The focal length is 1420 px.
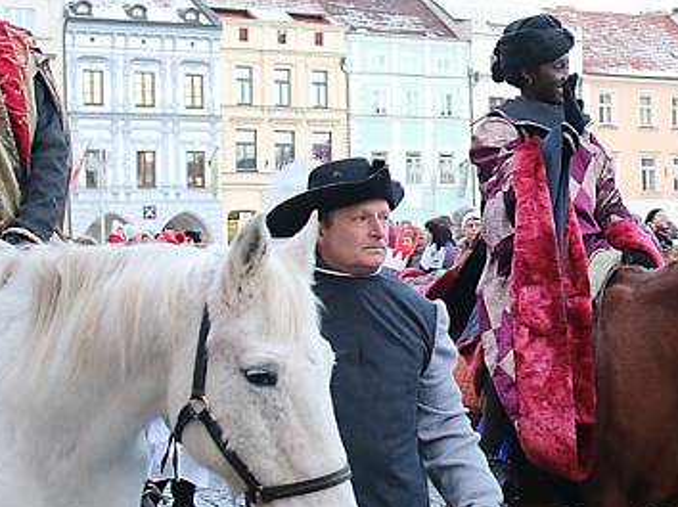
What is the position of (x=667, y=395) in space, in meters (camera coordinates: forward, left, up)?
(5.17, -1.22, -0.53)

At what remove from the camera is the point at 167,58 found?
5260 centimetres

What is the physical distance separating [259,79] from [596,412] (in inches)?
1951

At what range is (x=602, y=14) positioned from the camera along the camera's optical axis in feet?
207

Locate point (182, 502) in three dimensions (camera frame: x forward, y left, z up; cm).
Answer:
(1043, 112, -180)

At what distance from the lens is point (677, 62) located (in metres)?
61.3

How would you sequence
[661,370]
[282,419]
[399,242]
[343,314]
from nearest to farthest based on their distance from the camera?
[282,419]
[343,314]
[661,370]
[399,242]

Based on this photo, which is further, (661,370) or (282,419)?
(661,370)

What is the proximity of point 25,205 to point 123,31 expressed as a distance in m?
47.9

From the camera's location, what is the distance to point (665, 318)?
527 cm

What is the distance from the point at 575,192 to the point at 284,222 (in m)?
2.20

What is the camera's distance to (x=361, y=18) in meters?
56.7

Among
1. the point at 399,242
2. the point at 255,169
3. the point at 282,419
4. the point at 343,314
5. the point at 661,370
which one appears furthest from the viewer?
the point at 255,169

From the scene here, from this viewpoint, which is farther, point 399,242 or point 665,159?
point 665,159

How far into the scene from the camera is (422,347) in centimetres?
397

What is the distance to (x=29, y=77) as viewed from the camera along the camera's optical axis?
202 inches

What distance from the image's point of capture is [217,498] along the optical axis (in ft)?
41.0

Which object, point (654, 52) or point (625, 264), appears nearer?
point (625, 264)

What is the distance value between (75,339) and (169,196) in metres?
49.0

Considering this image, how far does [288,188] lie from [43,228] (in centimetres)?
106

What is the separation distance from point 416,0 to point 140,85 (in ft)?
43.9

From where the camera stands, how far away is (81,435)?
385cm

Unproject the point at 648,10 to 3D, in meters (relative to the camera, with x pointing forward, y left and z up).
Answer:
(68.63, -15.09, 11.93)
